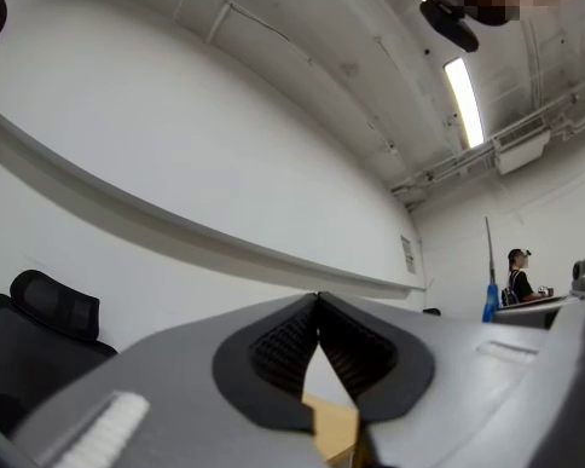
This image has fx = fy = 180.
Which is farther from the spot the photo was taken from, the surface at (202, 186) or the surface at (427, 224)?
surface at (427, 224)
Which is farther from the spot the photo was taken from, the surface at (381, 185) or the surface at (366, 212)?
surface at (381, 185)
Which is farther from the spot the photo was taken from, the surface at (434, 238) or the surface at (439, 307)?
surface at (434, 238)
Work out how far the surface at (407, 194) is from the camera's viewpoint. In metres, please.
2.75
